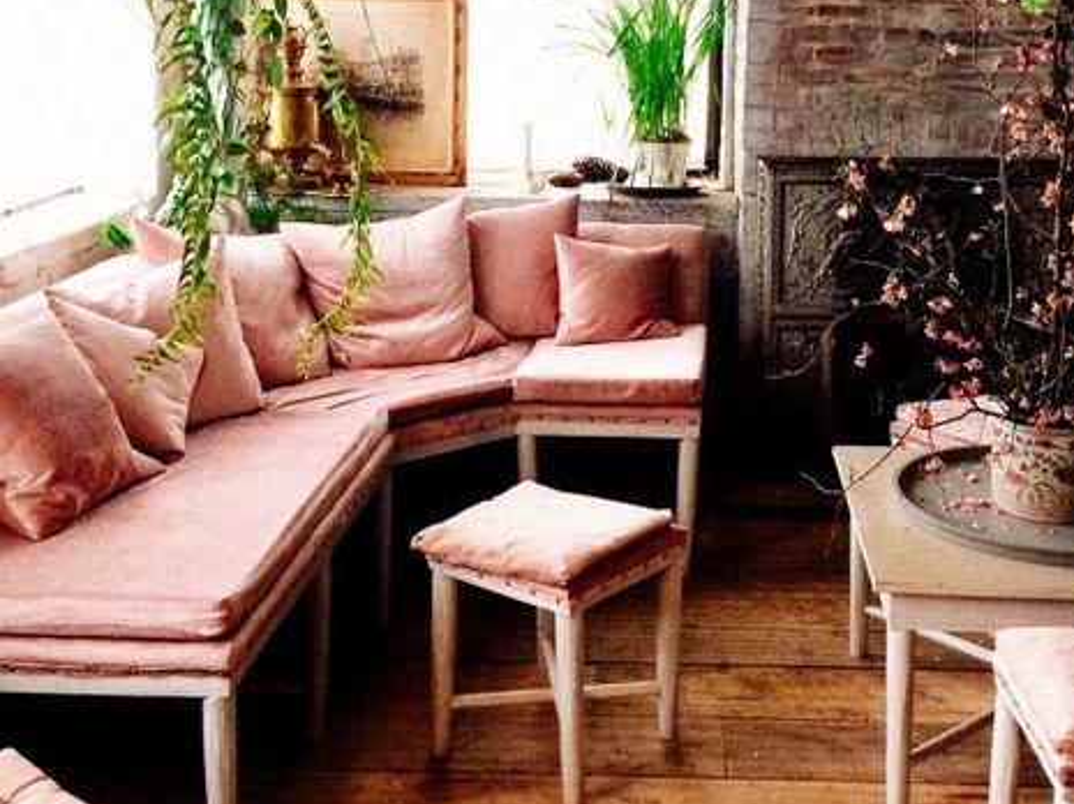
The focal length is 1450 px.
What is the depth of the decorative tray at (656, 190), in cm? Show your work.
Edge pixels: (609, 189), (701, 191)
Real size ≈ 31.2 cm
Size in pixels = sqrt((701 - 609)^2 + (191 - 189)^2) = 92 px
Depth = focal length * real size / size in pixels = 1450 * 31.2 / 92 = 491.7 cm
